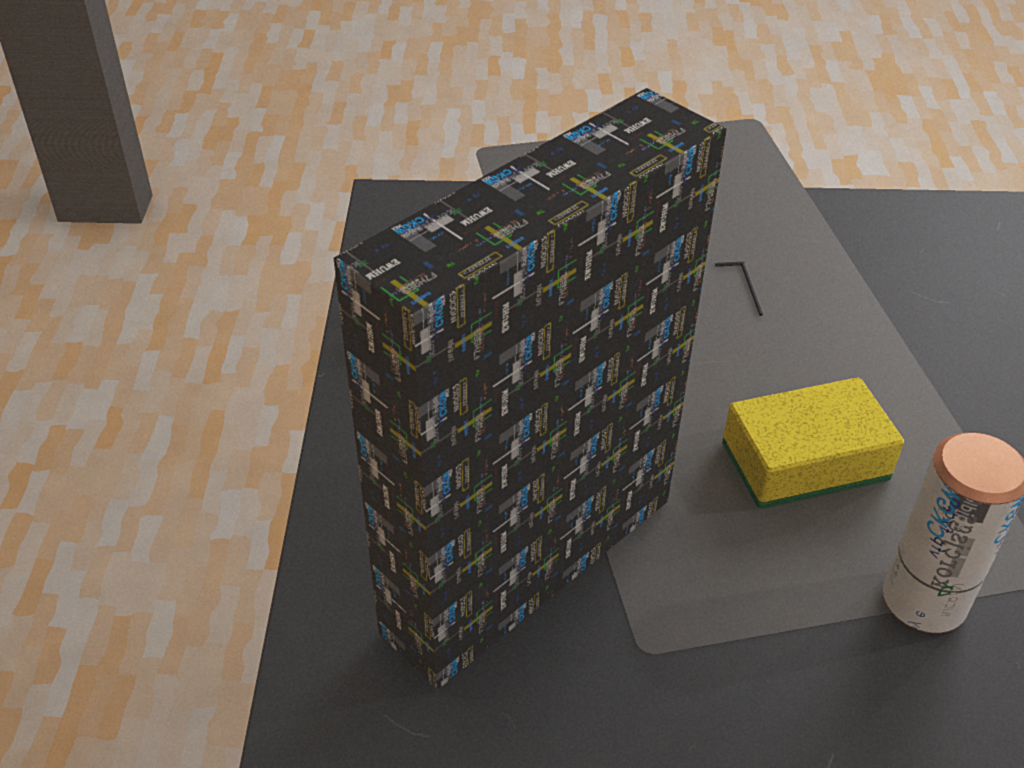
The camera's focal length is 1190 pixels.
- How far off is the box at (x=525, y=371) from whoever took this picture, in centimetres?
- Roughly 59.4cm.
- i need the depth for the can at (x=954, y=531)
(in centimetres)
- Roughly 67.7cm.
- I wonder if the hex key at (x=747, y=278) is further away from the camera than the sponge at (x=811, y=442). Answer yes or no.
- Yes.
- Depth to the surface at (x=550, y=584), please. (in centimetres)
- Roughly 75.2cm.
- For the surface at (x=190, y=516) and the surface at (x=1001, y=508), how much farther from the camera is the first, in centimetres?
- Roughly 105.4cm.
